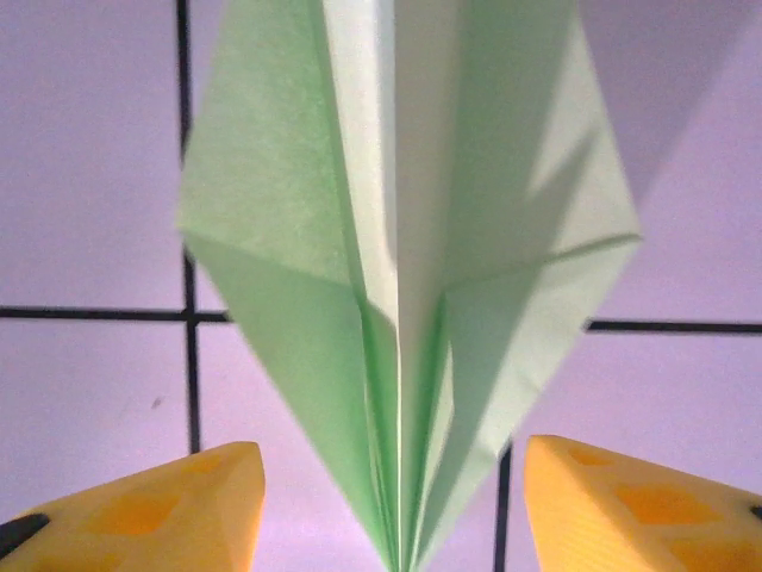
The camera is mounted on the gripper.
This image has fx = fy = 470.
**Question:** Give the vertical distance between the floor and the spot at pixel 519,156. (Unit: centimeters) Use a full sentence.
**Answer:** Relative to the floor, the height of the spot at pixel 519,156 is 0.0 centimeters.

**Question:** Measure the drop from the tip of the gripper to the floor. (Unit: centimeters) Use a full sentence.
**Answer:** To bring its tips level with the floor, the hand must descend 5.4 centimeters.

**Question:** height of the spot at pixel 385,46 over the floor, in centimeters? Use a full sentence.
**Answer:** The spot at pixel 385,46 is 1.7 centimeters above the floor.

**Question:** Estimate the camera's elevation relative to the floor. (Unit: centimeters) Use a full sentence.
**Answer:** The camera is 14.2 centimeters above the floor.

